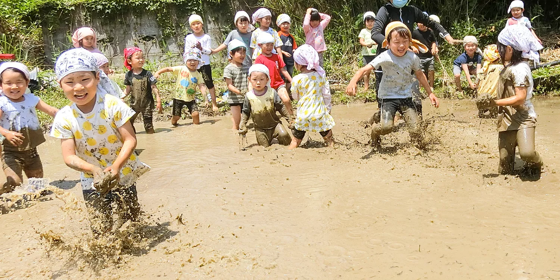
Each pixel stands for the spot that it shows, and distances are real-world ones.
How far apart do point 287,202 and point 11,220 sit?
2.68m

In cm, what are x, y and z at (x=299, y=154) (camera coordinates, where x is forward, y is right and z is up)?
(588, 24, -18)

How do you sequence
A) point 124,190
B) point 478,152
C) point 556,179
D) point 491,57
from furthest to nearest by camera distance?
point 491,57
point 478,152
point 556,179
point 124,190

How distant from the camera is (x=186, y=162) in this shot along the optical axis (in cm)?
593

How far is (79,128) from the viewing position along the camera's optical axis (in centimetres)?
334

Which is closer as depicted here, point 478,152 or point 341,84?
point 478,152

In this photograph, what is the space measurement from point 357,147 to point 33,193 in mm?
3692

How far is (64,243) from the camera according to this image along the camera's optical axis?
11.6 feet

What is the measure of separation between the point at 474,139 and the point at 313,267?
382 cm

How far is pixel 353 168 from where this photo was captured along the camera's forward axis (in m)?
5.16

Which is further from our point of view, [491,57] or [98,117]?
[491,57]

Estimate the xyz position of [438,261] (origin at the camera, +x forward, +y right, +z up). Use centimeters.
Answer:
(303, 102, -78)

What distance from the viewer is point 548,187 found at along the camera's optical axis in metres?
4.24

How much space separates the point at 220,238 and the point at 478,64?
284 inches

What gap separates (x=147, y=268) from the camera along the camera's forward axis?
3244mm

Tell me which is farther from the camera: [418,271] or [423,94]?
[423,94]

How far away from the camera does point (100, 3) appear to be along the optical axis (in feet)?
41.6

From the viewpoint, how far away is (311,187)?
4621mm

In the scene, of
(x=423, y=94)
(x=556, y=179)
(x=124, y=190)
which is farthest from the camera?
(x=423, y=94)

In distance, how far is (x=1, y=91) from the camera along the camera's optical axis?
5.10m

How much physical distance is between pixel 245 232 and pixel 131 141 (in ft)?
3.65

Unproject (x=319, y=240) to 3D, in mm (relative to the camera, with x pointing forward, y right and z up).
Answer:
(3443, 285, -734)

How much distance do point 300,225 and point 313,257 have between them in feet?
1.81
